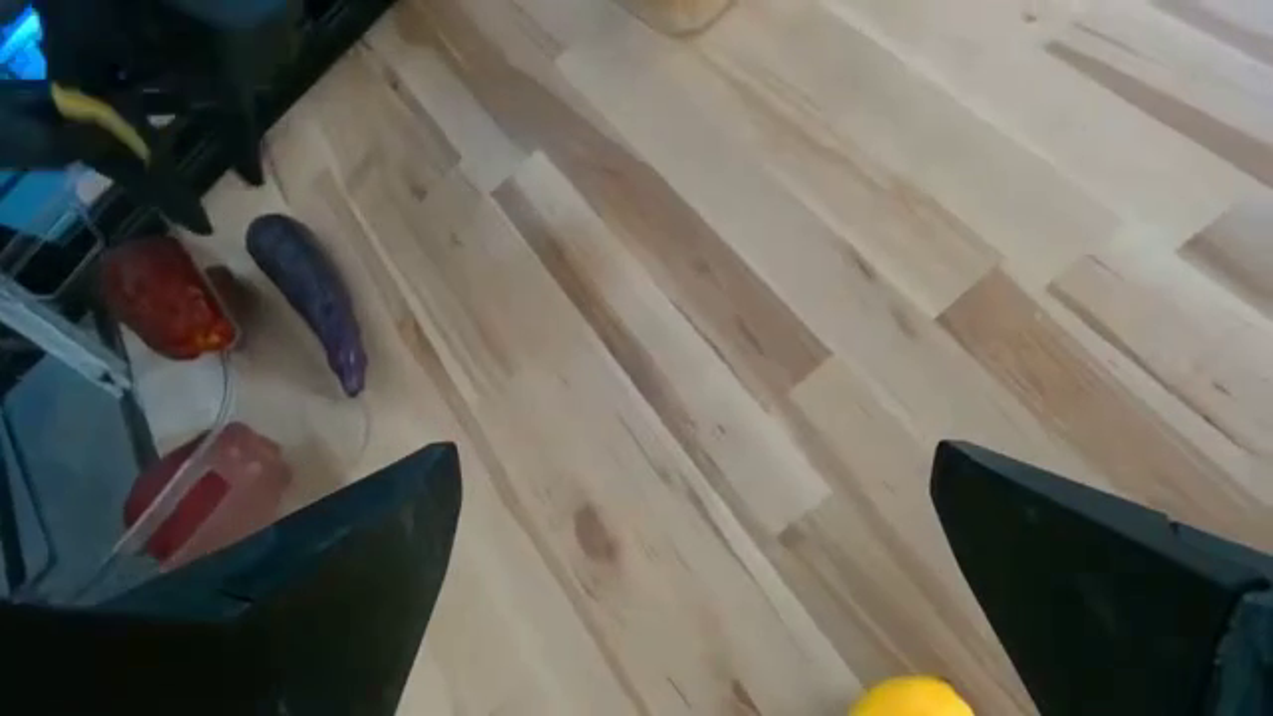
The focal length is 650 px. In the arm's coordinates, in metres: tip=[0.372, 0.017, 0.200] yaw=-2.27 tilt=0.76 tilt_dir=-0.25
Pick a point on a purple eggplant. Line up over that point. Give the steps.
Purple eggplant: pixel (285, 249)
Spot straight below the gripper: (848, 528)
Offset right in the picture: about -0.346 m
Offset up in the picture: about 0.186 m
Picture right, in the arm's axes = (cos(yaw), sin(yaw)) = (cos(-2.27), sin(-2.27)) = (-0.644, -0.765)
Picture up, in the arm's axes = (-sin(yaw), cos(yaw)) = (0.765, -0.644)
Move = offset right * picture right + offset up * picture up = -0.346 * (-0.644, -0.765) + 0.186 * (0.765, -0.644) = (0.365, 0.145) m
Target = tip + move = (0.372, 0.017) + (0.365, 0.145) = (0.737, 0.162) m
Distance to move = sqrt(0.365^2 + 0.145^2) = 0.393 m
Lined up before moving (within 0.02 m)? 0.393 >= 0.02, so no
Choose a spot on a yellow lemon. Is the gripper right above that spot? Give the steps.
Yellow lemon: pixel (921, 687)
Spot straight below the gripper: (848, 528)
Offset right in the picture: about 0.025 m
Offset up in the picture: about -0.060 m
Picture right, in the arm's axes = (cos(yaw), sin(yaw)) = (cos(-2.27), sin(-2.27)) = (-0.644, -0.765)
Picture up, in the arm's axes = (-sin(yaw), cos(yaw)) = (0.765, -0.644)
Move = offset right * picture right + offset up * picture up = 0.025 * (-0.644, -0.765) + (-0.060) * (0.765, -0.644) = (-0.062, 0.020) m
Target = tip + move = (0.372, 0.017) + (-0.062, 0.020) = (0.310, 0.037) m
Distance to move = sqrt((-0.062)^2 + 0.020^2) = 0.065 m
Lined up (within 0.02 m)? 0.065 >= 0.02, so no
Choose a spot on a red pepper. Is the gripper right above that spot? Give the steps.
Red pepper: pixel (162, 299)
Spot straight below the gripper: (848, 528)
Offset right in the picture: about -0.404 m
Offset up in the picture: about 0.145 m
Picture right, in the arm's axes = (cos(yaw), sin(yaw)) = (cos(-2.27), sin(-2.27)) = (-0.644, -0.765)
Picture up, in the arm's axes = (-sin(yaw), cos(yaw)) = (0.765, -0.644)
Move = offset right * picture right + offset up * picture up = -0.404 * (-0.644, -0.765) + 0.145 * (0.765, -0.644) = (0.371, 0.216) m
Target = tip + move = (0.372, 0.017) + (0.371, 0.216) = (0.743, 0.233) m
Distance to move = sqrt(0.371^2 + 0.216^2) = 0.429 m
Lined up (within 0.02 m)? 0.429 >= 0.02, so no
